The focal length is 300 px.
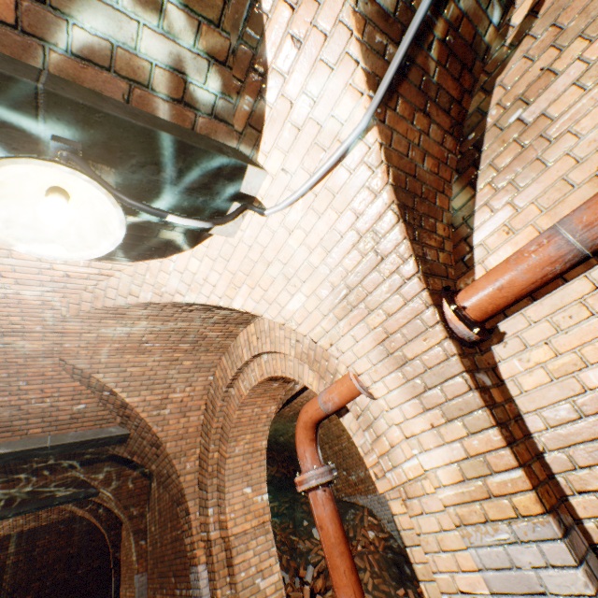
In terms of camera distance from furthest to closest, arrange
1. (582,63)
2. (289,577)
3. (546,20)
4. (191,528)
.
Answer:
(289,577)
(191,528)
(546,20)
(582,63)

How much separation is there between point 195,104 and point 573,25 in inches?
78.5

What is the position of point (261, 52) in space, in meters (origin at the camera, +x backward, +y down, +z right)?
(-1.48, -1.22, -0.19)

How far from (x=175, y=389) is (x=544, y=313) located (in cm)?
458

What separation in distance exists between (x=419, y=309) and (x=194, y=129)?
161 centimetres

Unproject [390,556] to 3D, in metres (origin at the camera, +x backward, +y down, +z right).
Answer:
(-7.33, 6.31, 2.23)

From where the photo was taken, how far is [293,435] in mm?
10008

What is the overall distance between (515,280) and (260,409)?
3984mm

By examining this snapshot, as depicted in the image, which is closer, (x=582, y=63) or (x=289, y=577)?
(x=582, y=63)

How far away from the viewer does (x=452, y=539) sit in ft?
5.61

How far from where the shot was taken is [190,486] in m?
4.81

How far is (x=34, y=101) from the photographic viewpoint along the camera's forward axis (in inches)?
48.8

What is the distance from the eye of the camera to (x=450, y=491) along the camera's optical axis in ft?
5.33

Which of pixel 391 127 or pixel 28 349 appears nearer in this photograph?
pixel 391 127

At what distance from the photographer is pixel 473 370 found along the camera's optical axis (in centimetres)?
163

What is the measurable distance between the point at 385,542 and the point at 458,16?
393 inches

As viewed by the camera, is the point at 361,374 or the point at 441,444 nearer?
the point at 441,444

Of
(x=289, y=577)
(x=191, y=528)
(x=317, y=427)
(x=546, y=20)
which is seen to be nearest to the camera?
(x=546, y=20)

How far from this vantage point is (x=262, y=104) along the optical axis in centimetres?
162

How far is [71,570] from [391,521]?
1092cm

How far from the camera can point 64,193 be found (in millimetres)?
1219

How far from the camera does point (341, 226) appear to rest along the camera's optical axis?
5.99 feet

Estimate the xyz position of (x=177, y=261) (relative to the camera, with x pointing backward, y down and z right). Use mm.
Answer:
(-2434, -308, -992)
